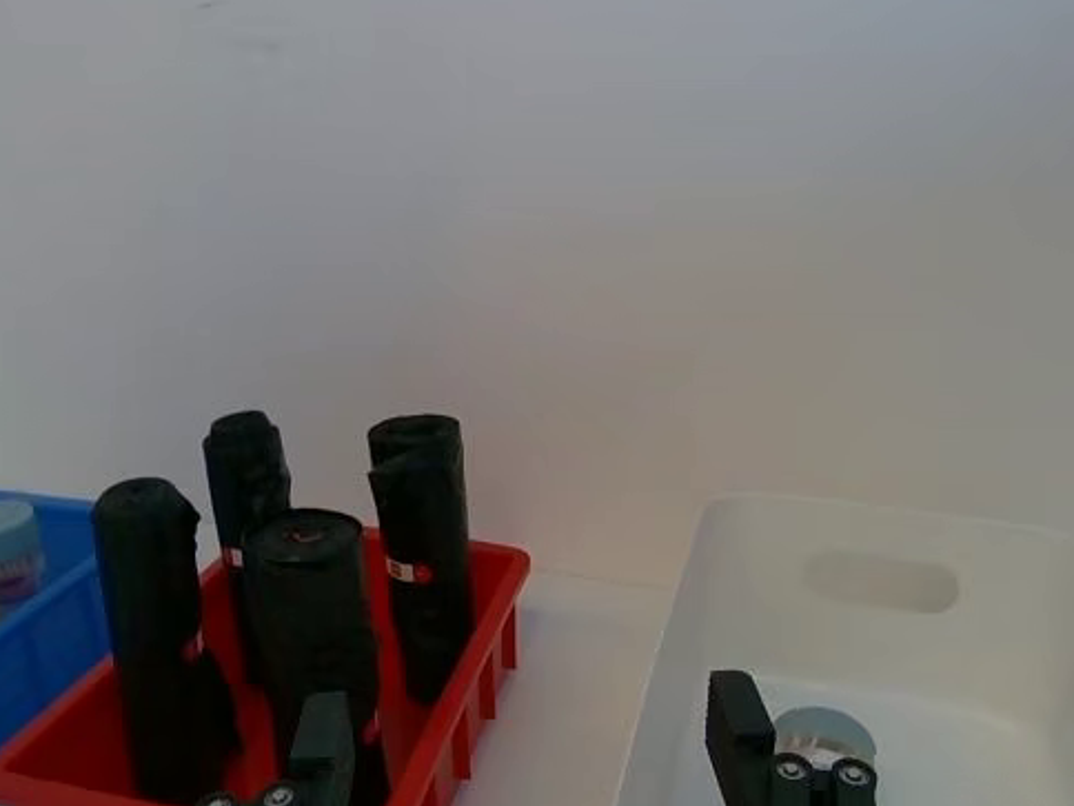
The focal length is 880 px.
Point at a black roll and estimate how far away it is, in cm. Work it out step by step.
Position in the image: (416, 451)
Edges: (386, 561), (468, 556)
Span in the image = sqrt((468 - 386)**2 + (561 - 556)**2) = 82 px
Real span ~ 4.3 cm
Depth = focal length * real span / span in the image = 880 * 4.3 / 82 = 46.1 cm
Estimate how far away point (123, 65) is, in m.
0.575
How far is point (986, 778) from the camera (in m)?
0.425
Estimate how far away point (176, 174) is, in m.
0.594
